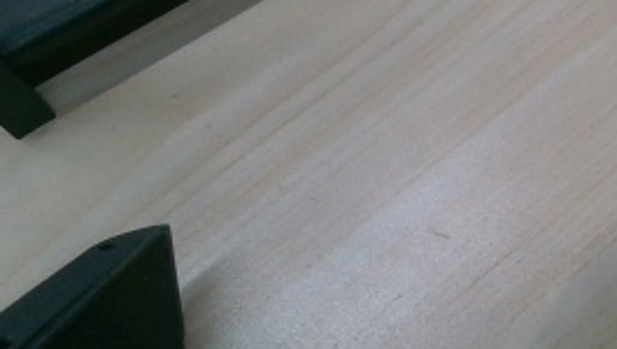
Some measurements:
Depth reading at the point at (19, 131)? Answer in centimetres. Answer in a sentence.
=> The distance from the camera to the point at (19, 131) is 17.3 centimetres.
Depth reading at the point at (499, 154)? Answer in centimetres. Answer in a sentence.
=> The distance from the camera to the point at (499, 154) is 15.0 centimetres.
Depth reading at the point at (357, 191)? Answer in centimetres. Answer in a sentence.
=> The distance from the camera to the point at (357, 191) is 14.9 centimetres.
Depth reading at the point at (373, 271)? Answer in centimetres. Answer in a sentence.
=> The distance from the camera to the point at (373, 271) is 13.5 centimetres.
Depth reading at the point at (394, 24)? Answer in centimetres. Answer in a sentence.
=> The distance from the camera to the point at (394, 24) is 18.4 centimetres.
